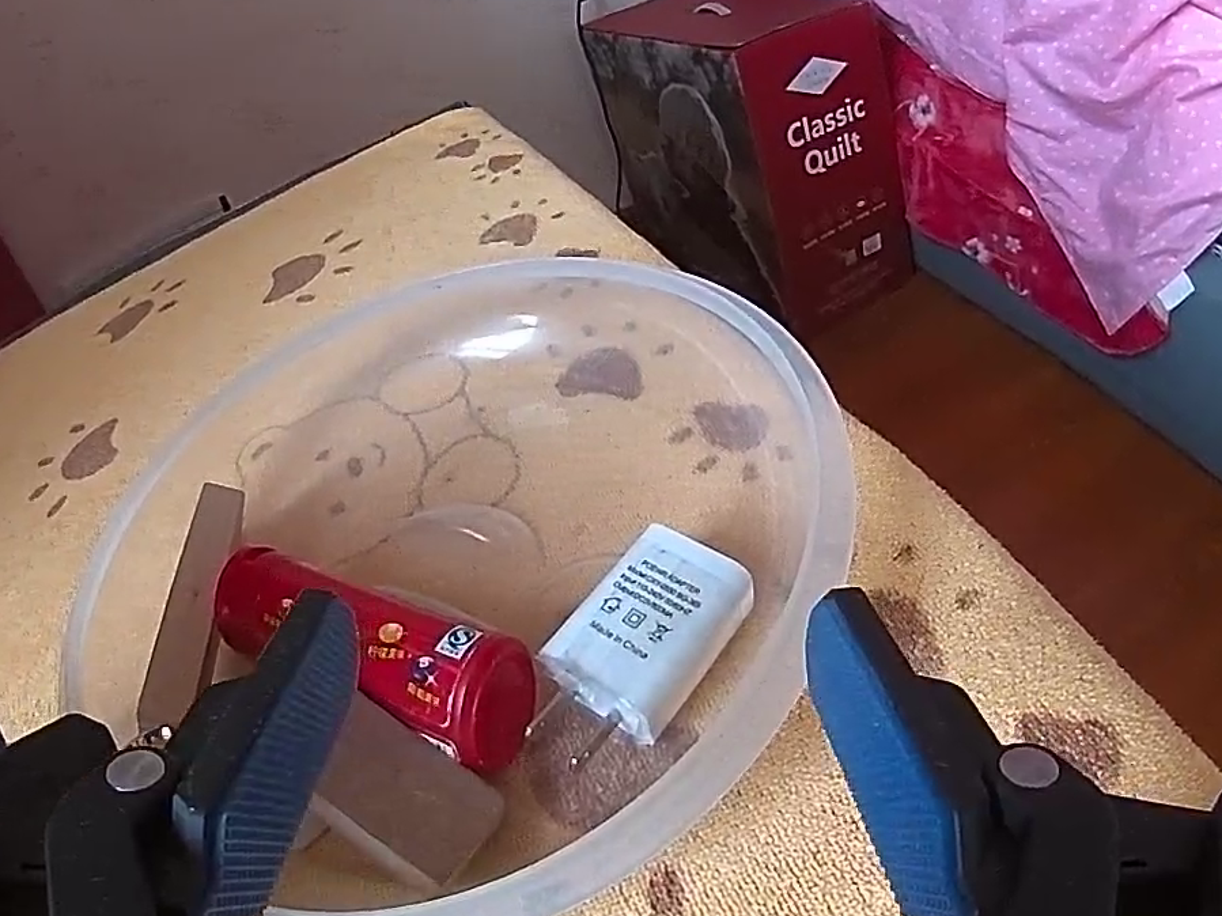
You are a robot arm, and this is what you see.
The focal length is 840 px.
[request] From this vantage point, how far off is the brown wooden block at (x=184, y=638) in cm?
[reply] 19.6 centimetres
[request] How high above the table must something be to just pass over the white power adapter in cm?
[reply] 2.4 centimetres
